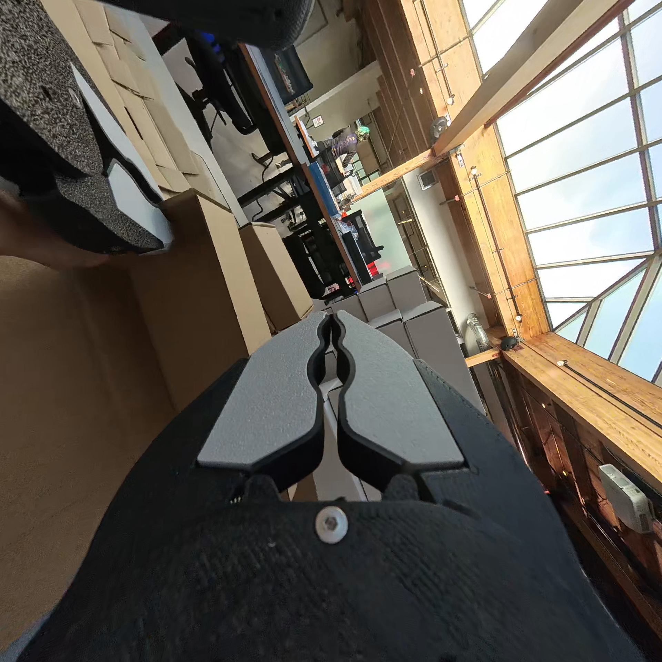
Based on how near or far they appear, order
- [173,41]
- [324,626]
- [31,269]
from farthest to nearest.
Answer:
1. [173,41]
2. [31,269]
3. [324,626]

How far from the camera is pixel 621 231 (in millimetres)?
4710

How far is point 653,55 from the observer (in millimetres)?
3626

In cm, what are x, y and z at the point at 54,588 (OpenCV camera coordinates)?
(-14.2, 13.2, 14.2)

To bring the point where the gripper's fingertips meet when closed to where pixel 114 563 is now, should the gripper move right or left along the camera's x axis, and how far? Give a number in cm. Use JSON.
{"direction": "left", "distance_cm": 3.8}

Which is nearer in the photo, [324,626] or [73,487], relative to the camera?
[324,626]

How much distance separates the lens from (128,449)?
20.1cm

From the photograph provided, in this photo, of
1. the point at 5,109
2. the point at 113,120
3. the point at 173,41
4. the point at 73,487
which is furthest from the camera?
the point at 173,41

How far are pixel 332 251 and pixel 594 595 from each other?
1870 mm

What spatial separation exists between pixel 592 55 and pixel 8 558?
22.886 feet

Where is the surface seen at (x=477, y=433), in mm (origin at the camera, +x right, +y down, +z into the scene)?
(37, 26, 70)

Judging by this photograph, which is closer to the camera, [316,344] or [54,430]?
[316,344]

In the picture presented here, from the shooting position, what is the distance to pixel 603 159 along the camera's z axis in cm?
448.3

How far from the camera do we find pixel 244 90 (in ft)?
5.137

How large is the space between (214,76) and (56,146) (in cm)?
248.5

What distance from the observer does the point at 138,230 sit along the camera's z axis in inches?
4.83

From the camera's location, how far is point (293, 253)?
2061 millimetres

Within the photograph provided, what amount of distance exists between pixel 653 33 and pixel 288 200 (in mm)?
5121

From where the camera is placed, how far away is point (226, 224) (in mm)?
183

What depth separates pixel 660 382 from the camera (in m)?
4.362

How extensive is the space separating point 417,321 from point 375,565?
1.101 feet

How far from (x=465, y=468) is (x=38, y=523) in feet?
0.702

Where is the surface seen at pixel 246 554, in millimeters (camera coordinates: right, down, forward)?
(-14, 37, 46)

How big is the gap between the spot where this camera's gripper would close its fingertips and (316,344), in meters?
0.044

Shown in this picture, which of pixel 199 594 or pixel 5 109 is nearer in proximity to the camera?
pixel 199 594

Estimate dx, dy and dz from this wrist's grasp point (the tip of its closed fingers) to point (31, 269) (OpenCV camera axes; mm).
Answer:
(-205, -34, 45)

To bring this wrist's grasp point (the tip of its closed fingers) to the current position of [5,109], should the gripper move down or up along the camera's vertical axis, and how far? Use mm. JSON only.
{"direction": "up", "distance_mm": 43}
